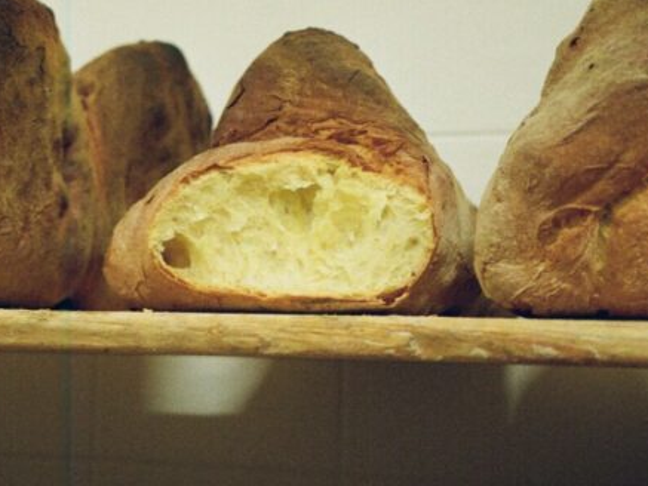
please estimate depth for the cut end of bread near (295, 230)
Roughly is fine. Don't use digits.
Ninety-six centimetres.
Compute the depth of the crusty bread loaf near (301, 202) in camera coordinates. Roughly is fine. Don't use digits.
Ninety-seven centimetres.
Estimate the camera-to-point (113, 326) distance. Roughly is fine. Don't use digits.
Eighty-six centimetres.
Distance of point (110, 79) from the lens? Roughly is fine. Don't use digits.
One hundred fifteen centimetres.
